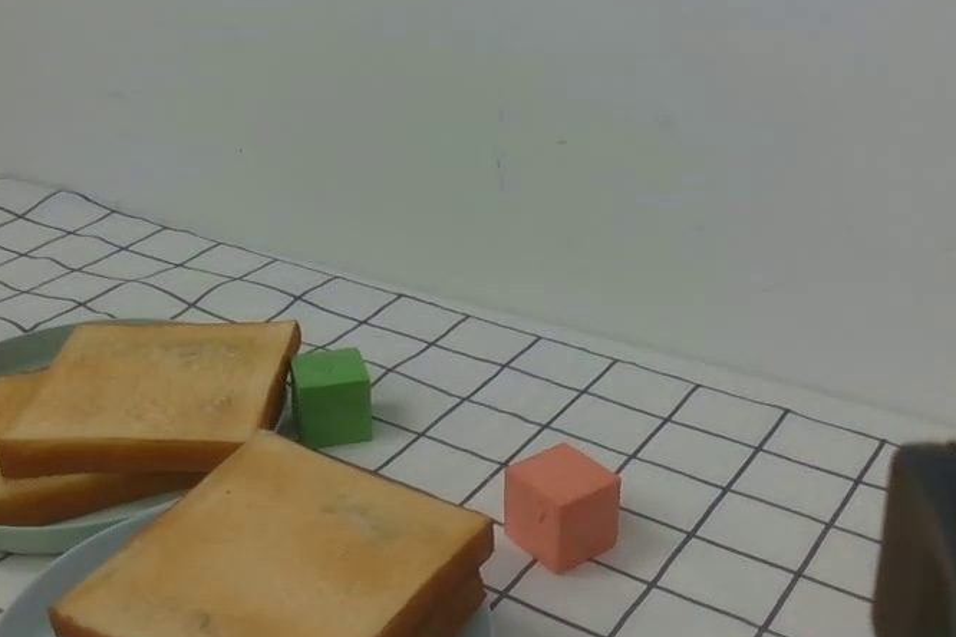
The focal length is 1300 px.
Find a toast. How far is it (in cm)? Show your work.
Pixel: (158, 393)
Edges: (32, 401), (282, 397)
Size in the image = sqrt((282 - 32)**2 + (401 - 397)**2) = 250 px
Physical size ~ 11.7 cm
Depth = focal length * physical size / size in the image = 1300 * 11.7 / 250 = 60.8 cm
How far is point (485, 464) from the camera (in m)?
0.622
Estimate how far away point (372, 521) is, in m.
0.495
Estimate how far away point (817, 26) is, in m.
0.607
